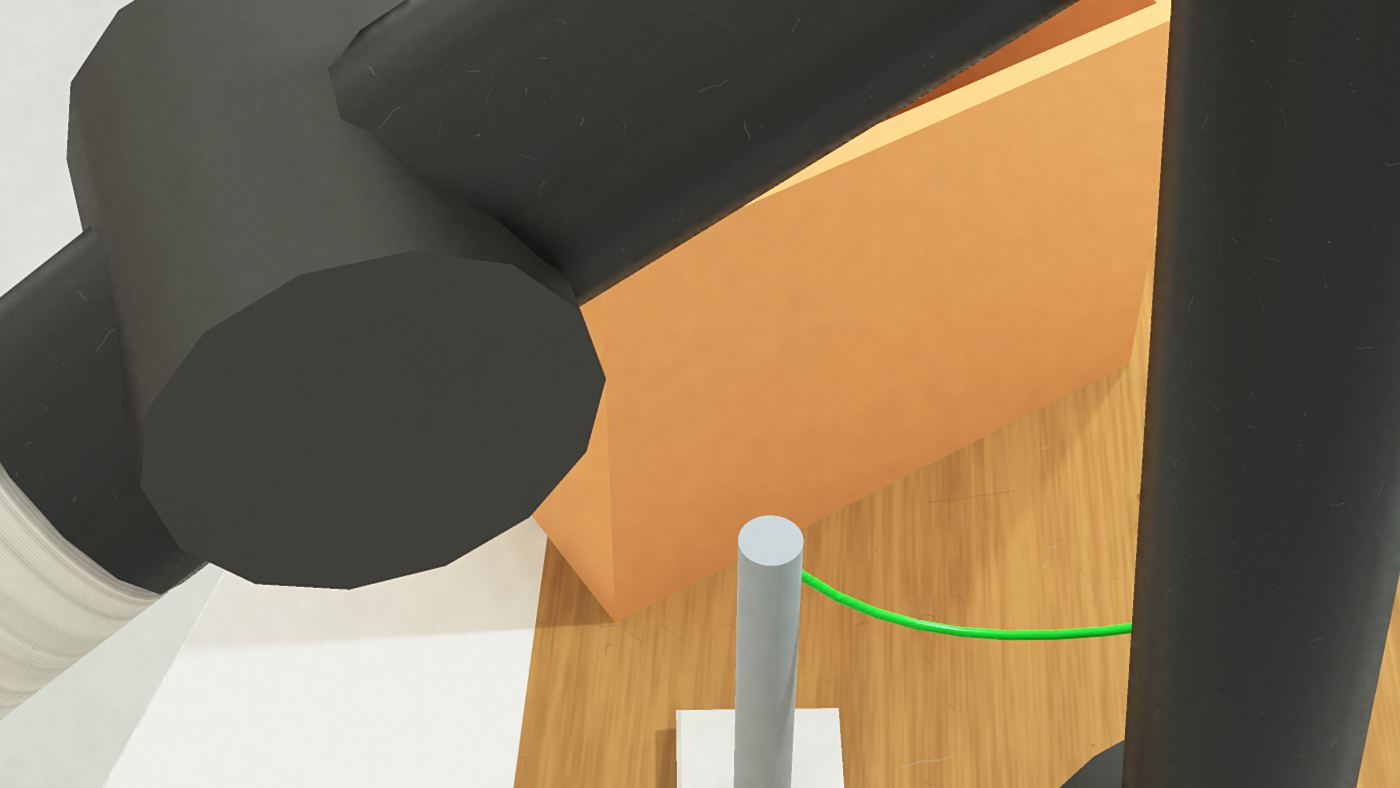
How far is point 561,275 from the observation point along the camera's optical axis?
469 millimetres

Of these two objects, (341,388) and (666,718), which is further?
(666,718)

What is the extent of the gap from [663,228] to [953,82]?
0.738 meters

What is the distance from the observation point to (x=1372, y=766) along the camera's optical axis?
1009mm

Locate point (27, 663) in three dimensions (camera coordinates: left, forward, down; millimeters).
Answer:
(142, 497, 57)

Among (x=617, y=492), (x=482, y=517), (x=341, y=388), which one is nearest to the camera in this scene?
(x=341, y=388)

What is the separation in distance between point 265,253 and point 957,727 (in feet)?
2.088

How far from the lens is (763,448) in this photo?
40.94 inches

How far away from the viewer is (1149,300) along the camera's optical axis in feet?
3.950

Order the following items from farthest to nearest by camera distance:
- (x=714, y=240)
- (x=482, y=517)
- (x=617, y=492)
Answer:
(x=617, y=492)
(x=714, y=240)
(x=482, y=517)

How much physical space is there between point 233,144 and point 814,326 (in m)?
0.560

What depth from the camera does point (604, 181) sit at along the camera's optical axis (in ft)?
1.498

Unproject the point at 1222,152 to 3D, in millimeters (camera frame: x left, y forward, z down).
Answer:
(-115, 517, -53)

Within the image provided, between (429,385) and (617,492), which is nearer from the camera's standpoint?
(429,385)

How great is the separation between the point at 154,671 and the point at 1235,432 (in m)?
1.414

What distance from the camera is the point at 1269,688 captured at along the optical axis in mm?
650

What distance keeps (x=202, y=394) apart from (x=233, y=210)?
3.6 centimetres

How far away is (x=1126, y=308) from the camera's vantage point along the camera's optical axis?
113.8 cm

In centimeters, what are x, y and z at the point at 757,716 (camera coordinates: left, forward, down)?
(-2.2, 91.0, 12.5)

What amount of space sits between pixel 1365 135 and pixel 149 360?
0.254m

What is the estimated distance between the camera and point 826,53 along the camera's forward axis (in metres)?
0.445

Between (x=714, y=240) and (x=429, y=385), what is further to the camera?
(x=714, y=240)

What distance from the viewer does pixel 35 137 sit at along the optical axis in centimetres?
230.1
